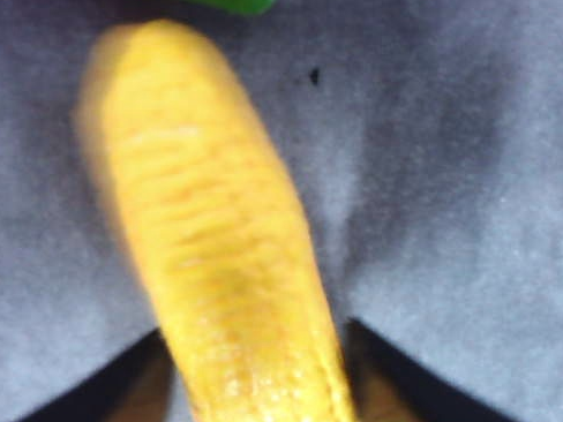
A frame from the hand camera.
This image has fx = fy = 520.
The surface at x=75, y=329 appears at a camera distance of 13.9 centimetres.
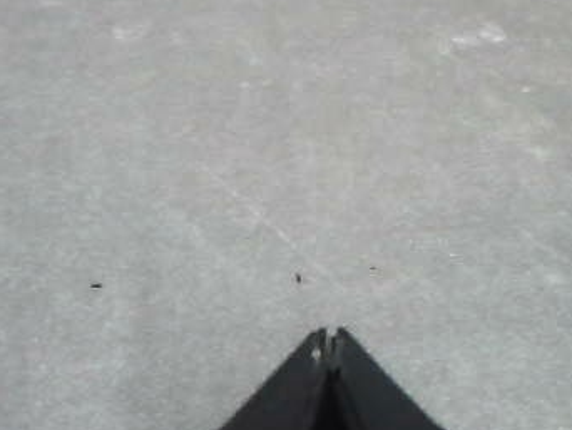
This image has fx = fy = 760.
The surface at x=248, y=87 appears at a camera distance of 38.0 centimetres.
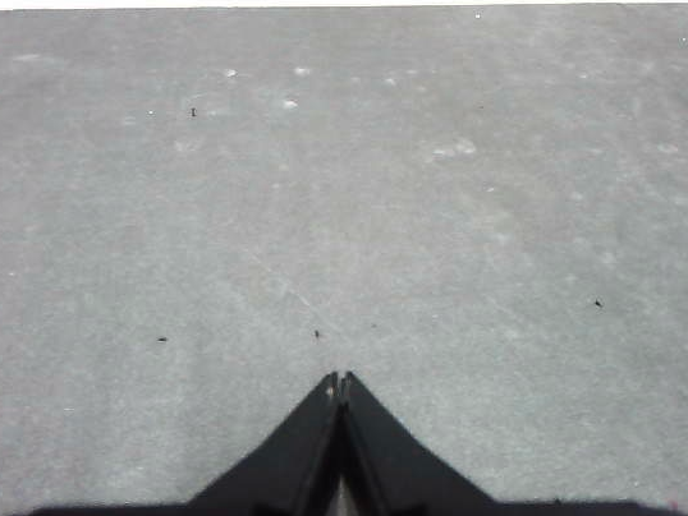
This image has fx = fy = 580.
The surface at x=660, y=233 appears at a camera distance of 35.6 centimetres.
